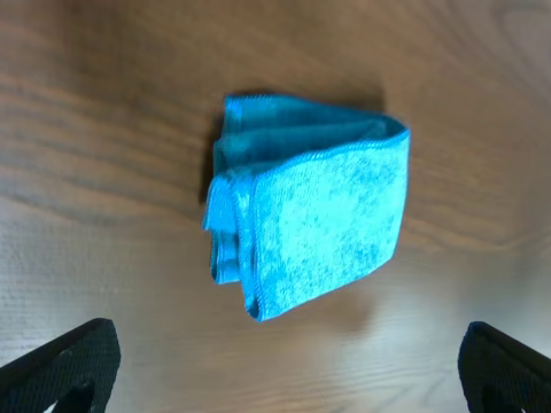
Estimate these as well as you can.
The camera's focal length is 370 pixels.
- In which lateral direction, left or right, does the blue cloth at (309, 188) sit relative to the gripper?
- Right.
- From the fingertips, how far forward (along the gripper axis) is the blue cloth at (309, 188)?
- Roughly 13.8 cm.
